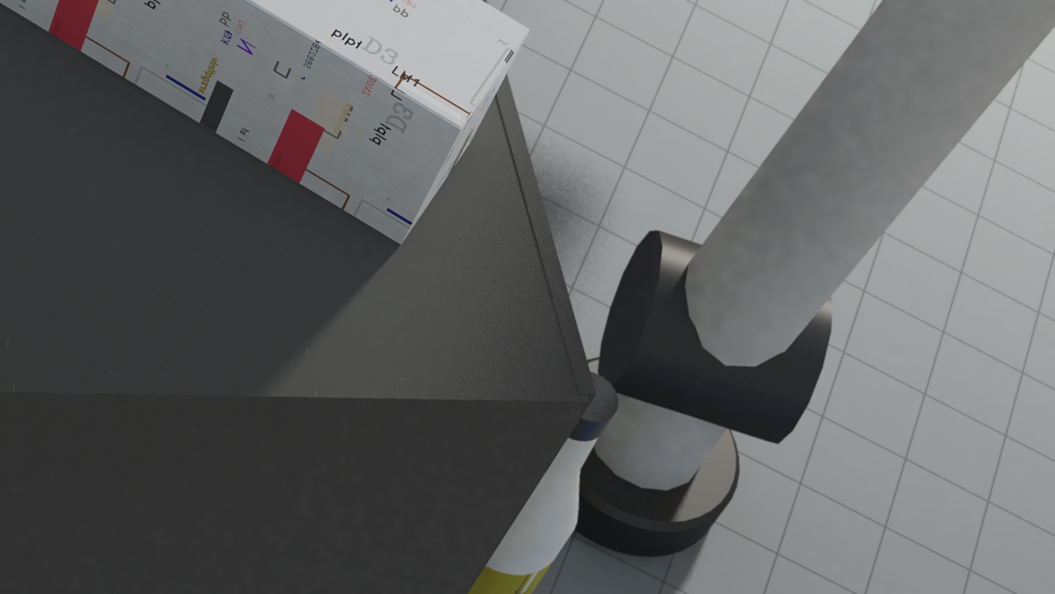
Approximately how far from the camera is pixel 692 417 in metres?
1.554

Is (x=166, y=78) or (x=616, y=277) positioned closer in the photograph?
(x=166, y=78)

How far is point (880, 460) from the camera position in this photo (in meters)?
1.730

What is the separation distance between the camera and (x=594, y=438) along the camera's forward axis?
1.374 m

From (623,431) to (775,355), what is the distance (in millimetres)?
114

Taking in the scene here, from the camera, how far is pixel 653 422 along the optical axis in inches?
61.59

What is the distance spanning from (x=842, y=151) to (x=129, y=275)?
1.387ft

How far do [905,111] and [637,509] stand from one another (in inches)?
14.05

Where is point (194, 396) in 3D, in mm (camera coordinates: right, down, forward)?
(-122, 37, 1050)

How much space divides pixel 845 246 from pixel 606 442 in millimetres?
240

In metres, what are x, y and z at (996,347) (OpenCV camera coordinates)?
(0.300, 0.032, 1.825)

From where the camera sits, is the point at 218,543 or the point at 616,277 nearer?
the point at 218,543

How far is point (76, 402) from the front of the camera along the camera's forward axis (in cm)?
103.6

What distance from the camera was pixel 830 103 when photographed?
136.1 centimetres

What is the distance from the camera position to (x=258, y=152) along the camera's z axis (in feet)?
3.697

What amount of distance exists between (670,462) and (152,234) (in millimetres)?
559

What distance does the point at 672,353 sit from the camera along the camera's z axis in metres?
1.507

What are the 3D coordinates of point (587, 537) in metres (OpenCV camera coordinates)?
(0.034, 0.136, 1.609)

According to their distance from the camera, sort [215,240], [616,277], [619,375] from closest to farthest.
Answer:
[215,240] < [619,375] < [616,277]

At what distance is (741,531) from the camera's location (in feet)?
5.438

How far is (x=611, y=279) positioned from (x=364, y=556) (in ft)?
1.935

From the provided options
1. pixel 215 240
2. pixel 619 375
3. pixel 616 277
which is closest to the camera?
pixel 215 240
